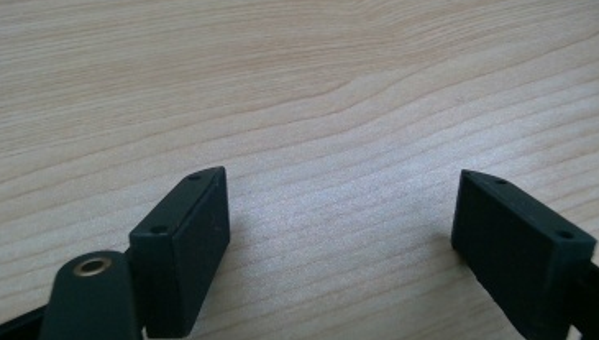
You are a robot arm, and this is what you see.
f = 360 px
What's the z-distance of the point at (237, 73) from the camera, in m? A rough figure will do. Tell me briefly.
In this image, the depth of the point at (237, 73) is roughly 0.14 m.

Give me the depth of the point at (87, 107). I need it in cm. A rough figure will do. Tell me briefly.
Seen from the camera, the point at (87, 107) lies at a depth of 14 cm.

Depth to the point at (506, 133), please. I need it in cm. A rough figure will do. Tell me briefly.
The point at (506, 133) sits 13 cm from the camera.

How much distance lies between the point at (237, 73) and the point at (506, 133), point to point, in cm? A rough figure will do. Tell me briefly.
The estimated distance from the point at (506, 133) to the point at (237, 73) is 11 cm.

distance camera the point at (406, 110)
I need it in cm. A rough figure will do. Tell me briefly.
From the viewpoint of this photo, the point at (406, 110) is 13 cm away.

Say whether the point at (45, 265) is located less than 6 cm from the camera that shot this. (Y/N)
N.

